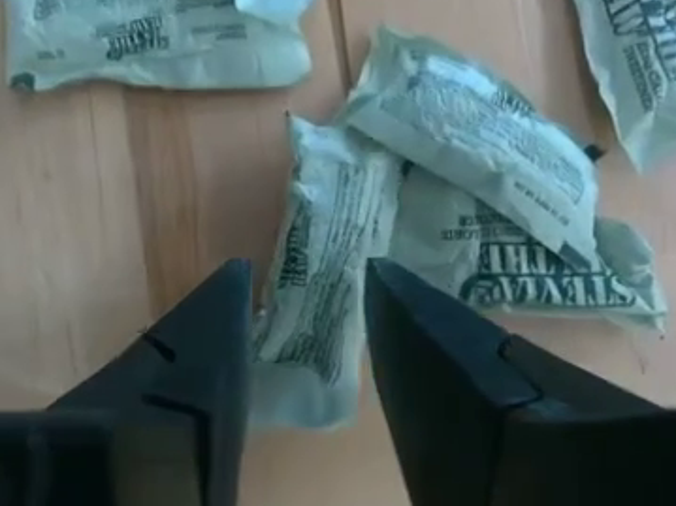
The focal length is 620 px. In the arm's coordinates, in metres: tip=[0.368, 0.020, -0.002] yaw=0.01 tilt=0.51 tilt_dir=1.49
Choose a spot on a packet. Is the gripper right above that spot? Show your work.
Packet: pixel (123, 19)
Spot straight below the gripper: (321, 291)
Error right in the image ~ -0.037 m
Error up in the image ~ 0.049 m
Image right, in the arm's axes = (cos(yaw), sin(yaw)) = (cos(0.01), sin(0.01)) = (1.000, 0.010)
Image up, in the arm's axes = (-sin(yaw), cos(yaw)) = (-0.010, 1.000)
Move = error right * image right + error up * image up = -0.037 * (1.000, 0.010) + 0.049 * (-0.010, 1.000) = (-0.037, 0.049) m
Target = tip + move = (0.368, 0.020) + (-0.037, 0.049) = (0.331, 0.069) m
Distance to move = sqrt((-0.037)**2 + 0.049**2) = 0.061 m
Lined up (within 0.02 m)? 0.061 >= 0.02, so no
